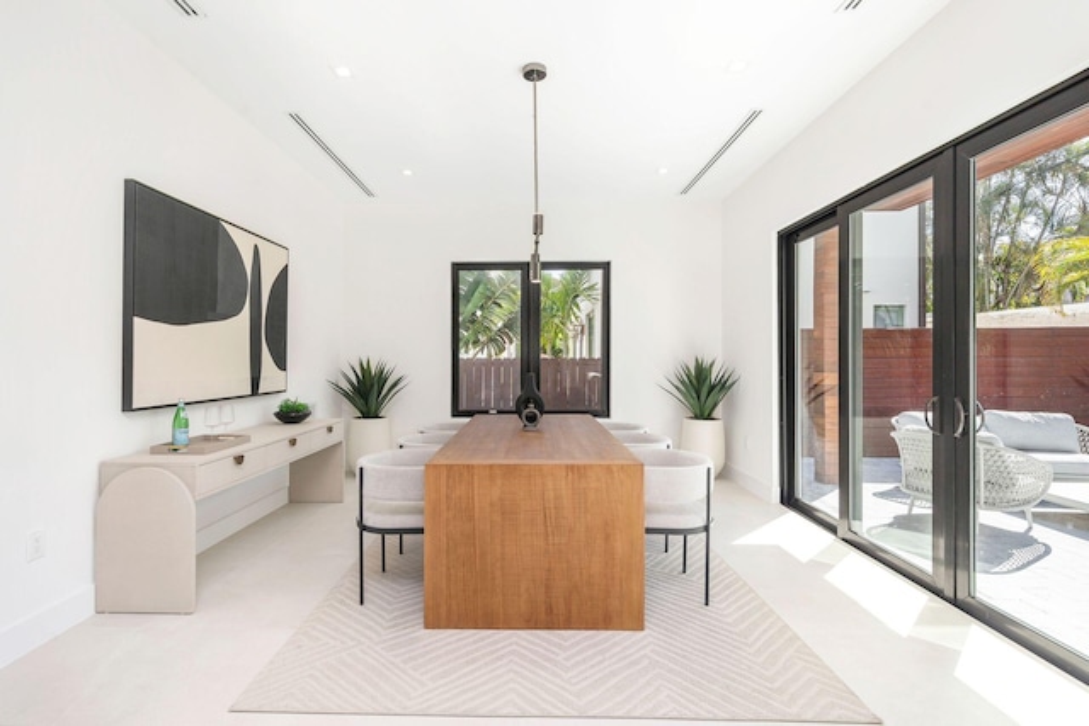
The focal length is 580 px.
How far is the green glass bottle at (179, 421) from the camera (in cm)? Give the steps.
Edges: (180, 400), (180, 448)
Actual span ≈ 23.8 cm
Span in the image = 448 - 400 = 48 px
Distance from the camera = focal length · actual span / span in the image = 580 · 23.8 / 48 = 287.6 cm
